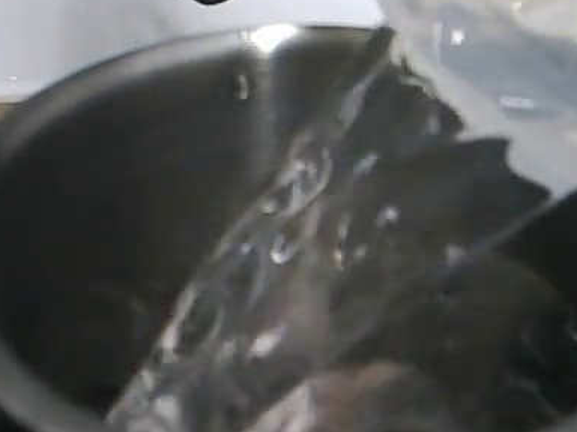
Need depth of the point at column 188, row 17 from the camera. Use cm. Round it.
29 cm
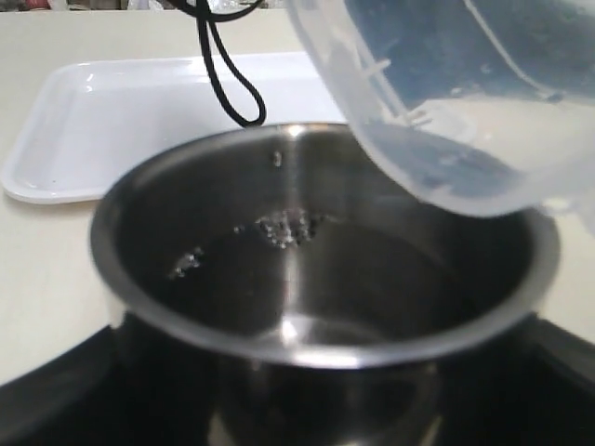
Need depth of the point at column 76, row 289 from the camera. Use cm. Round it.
18 cm
